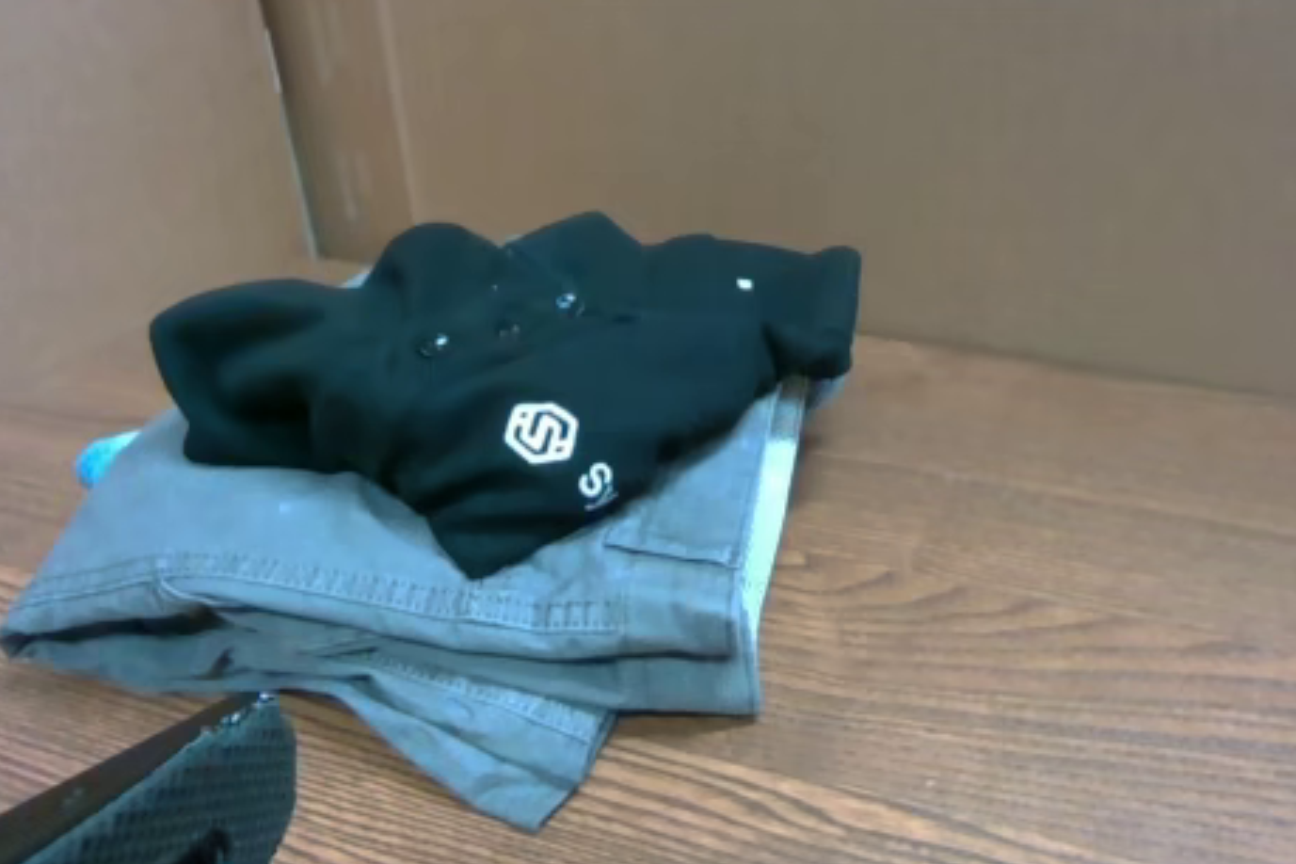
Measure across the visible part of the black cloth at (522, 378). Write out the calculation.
Actual size ≈ 27.0 cm
Endpoints: (246, 465), (860, 272)
Size in the image = sqrt((860 - 246)^2 + (465 - 272)^2) = 644 px
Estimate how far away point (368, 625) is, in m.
0.29
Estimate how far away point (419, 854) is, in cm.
27.4
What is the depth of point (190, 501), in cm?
31.9
